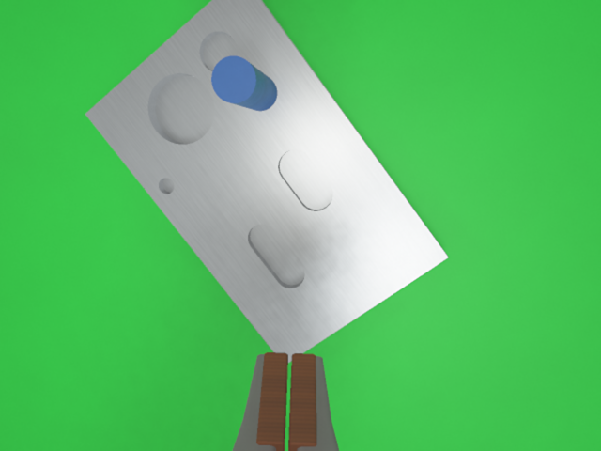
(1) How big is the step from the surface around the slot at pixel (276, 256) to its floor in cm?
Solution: 0.7 centimetres
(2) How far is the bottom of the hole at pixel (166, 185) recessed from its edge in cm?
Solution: 0.7 centimetres
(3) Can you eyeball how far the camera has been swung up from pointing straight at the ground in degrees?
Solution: 12°
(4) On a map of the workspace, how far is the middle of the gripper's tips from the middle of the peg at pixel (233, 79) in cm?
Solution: 10.2 centimetres
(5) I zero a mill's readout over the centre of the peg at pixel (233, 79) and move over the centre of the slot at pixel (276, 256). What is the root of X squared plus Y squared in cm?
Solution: 9.7 centimetres
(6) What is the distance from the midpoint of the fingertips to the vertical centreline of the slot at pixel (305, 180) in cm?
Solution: 4.7 centimetres
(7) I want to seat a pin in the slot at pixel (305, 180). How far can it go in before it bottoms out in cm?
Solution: 0.6 centimetres
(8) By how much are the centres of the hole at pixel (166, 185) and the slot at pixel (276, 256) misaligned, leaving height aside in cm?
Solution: 8.0 centimetres
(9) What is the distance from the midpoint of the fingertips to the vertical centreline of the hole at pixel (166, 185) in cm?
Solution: 10.2 centimetres
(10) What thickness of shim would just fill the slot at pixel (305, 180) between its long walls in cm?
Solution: 2.1 centimetres
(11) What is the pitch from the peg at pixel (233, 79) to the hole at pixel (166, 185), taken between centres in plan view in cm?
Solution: 8.0 centimetres
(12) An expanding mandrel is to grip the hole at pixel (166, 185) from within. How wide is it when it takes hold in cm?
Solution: 1.0 centimetres
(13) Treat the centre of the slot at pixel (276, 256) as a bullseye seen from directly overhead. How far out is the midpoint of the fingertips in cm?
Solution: 2.6 centimetres
